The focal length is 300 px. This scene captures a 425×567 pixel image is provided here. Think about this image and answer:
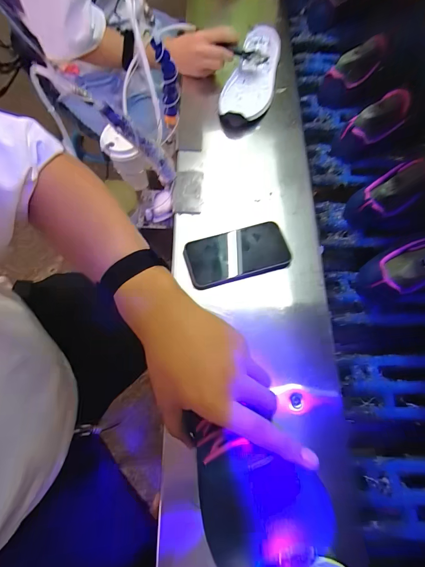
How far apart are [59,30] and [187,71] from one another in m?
0.297

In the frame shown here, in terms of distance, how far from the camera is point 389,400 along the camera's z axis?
0.468 metres

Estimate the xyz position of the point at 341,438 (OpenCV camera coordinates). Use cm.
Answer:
(18.9, 22.6, 44.8)

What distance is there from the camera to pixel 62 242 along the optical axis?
326 mm

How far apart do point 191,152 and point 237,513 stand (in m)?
0.531

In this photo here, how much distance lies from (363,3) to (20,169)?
1.012 m

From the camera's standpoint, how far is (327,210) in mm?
567

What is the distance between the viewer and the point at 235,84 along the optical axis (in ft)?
1.969

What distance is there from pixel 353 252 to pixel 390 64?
0.395m

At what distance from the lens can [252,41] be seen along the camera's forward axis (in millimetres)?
634

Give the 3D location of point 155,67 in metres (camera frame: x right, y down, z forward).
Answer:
(-0.092, -0.346, 0.456)

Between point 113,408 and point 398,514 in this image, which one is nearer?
point 398,514

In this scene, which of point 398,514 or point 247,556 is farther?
point 398,514

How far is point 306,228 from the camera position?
1.639ft

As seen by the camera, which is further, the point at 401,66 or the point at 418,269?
the point at 401,66

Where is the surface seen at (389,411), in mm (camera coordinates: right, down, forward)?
(267, 192, 464)

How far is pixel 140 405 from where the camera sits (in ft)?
3.473

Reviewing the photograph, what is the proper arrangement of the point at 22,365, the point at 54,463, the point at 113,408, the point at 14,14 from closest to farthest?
the point at 22,365, the point at 54,463, the point at 14,14, the point at 113,408

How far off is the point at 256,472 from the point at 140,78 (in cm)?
81.2

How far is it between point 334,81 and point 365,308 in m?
0.472

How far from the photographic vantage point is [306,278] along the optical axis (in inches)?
19.04

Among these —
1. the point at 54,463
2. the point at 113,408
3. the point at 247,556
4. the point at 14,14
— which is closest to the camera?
the point at 247,556

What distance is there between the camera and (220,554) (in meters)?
0.183
